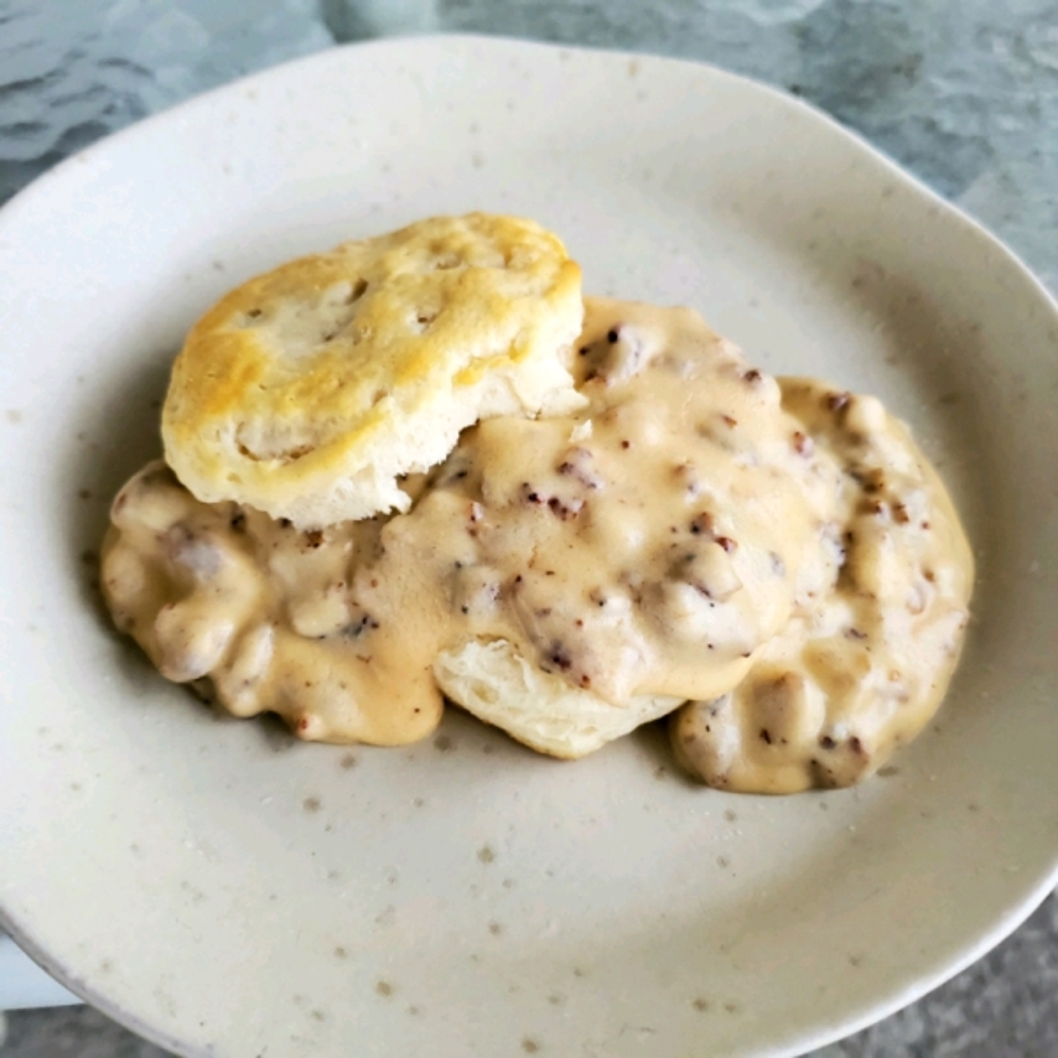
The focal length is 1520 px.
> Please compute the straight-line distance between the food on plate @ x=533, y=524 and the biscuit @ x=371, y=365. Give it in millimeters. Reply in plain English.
The food on plate @ x=533, y=524 and the biscuit @ x=371, y=365 sit about 41 millimeters from each other.
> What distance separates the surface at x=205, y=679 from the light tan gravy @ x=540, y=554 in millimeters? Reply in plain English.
From the surface at x=205, y=679 to the light tan gravy @ x=540, y=554 it is 70 millimeters.
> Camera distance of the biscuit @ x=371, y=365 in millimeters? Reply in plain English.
The distance between the lens and the biscuit @ x=371, y=365 is 277 millimeters.
